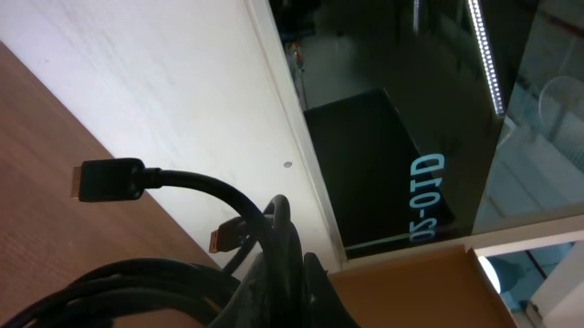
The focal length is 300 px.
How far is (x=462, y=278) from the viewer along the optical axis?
90.5 cm

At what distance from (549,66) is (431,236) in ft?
1.996

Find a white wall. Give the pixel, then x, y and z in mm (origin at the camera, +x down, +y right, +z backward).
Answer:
(183, 83), at (-138, -185, -503)

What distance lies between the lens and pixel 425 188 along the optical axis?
2.697ft

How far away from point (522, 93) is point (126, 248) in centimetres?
87.8

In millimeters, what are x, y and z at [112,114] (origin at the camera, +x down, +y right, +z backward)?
(-92, -328, -536)

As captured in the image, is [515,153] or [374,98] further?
[515,153]

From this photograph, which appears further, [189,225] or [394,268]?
[394,268]

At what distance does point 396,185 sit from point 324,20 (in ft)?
1.596

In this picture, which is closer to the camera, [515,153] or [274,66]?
[274,66]

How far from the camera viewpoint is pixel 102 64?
0.471 m

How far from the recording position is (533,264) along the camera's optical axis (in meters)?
2.958

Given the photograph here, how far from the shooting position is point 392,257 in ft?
3.371

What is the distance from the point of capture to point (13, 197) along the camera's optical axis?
1.315ft

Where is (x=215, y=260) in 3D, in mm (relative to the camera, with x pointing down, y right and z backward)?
(299, -239, -922)

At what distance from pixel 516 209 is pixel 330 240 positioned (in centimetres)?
59.8

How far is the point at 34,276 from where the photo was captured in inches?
15.85

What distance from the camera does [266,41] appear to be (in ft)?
1.558
